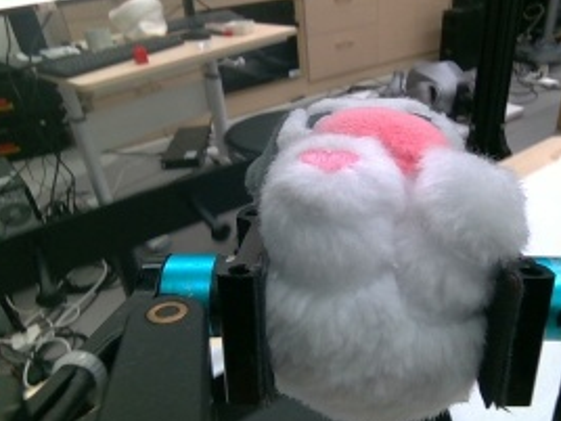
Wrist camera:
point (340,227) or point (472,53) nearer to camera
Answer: point (340,227)
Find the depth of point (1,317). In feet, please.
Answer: roughly 4.4 ft
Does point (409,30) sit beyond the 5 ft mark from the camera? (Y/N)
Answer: Y
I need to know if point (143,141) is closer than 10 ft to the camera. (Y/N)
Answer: Y
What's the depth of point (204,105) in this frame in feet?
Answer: roughly 6.5 ft
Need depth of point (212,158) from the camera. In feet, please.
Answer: roughly 7.4 ft
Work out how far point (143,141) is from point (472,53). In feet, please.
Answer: roughly 7.2 ft
